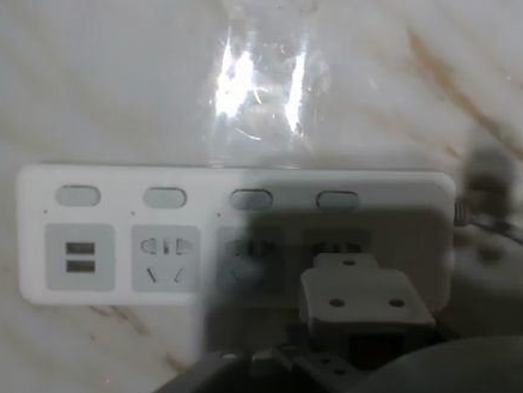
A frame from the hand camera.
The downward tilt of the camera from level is 85°.
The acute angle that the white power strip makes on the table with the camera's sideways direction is 1°.
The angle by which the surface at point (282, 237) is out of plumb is 88°.
